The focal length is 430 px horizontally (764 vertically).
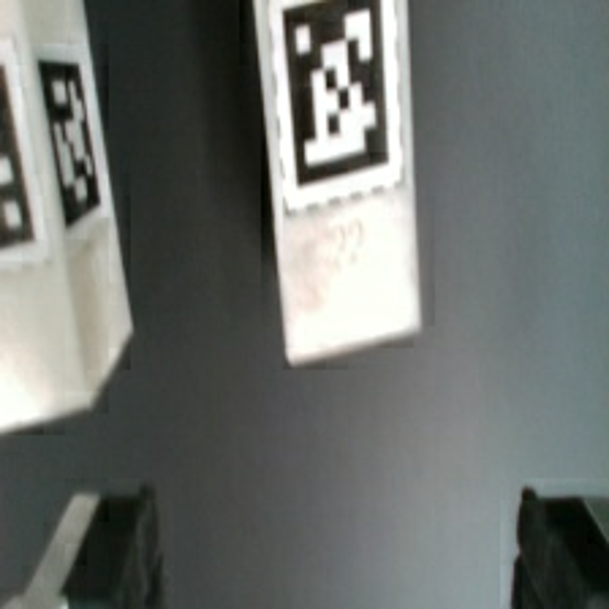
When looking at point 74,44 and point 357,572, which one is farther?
point 357,572

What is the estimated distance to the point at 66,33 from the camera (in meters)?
0.099

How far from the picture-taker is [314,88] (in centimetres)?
8.8

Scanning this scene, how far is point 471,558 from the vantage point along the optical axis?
144 millimetres

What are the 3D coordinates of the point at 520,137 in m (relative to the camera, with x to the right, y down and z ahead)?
(0.061, -0.026, 0.124)

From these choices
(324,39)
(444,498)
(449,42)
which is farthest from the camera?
(444,498)

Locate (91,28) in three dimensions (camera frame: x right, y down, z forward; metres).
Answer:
(-0.056, -0.039, 0.111)

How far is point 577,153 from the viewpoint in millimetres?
126

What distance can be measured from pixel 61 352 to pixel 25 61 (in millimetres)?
34

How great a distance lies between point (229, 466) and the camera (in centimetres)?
13.3

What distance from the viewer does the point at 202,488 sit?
13.3 centimetres

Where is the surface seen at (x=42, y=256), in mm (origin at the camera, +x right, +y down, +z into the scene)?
(-55, -5, 89)

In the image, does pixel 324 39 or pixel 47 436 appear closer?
pixel 324 39

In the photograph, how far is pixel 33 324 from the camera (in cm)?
9.0

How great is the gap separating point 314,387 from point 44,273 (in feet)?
0.238

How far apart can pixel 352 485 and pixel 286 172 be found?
0.070 m

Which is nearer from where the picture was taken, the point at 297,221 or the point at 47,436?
the point at 297,221

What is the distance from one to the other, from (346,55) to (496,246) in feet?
0.217

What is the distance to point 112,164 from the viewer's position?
11.7 centimetres

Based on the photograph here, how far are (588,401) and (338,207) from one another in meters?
0.100

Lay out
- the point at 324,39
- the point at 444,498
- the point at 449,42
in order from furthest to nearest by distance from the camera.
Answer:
the point at 444,498, the point at 449,42, the point at 324,39

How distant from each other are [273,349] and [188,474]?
0.034 metres

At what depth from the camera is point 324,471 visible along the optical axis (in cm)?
13.6
